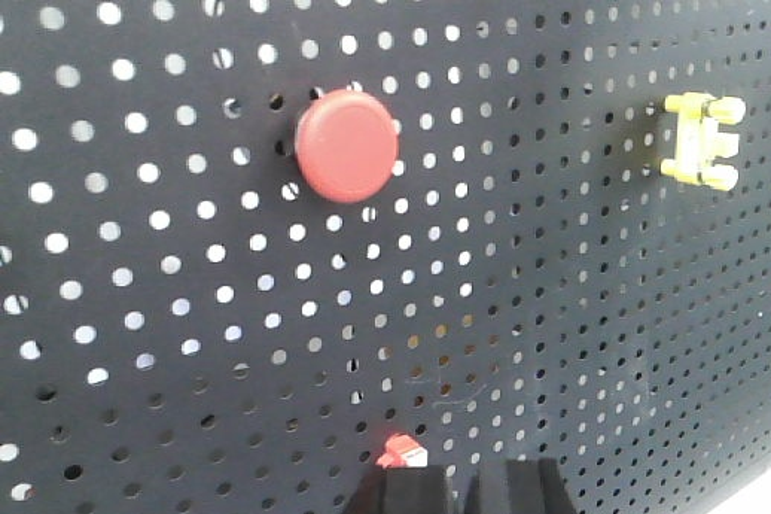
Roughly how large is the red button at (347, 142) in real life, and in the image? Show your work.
True span ≈ 3.7 cm
Edges: (347, 90), (347, 201)
Span in pixels = 201 - 90 = 111 px
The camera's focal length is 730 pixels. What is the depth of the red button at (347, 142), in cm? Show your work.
Distance = focal length · true span / span in pixels = 730 · 3.7 / 111 = 24.3 cm
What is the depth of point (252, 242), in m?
0.271
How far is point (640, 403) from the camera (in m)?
0.455
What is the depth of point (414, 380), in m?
0.335
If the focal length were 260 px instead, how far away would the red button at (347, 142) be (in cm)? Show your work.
Distance = focal length · true span / span in pixels = 260 · 3.7 / 111 = 8.7 cm
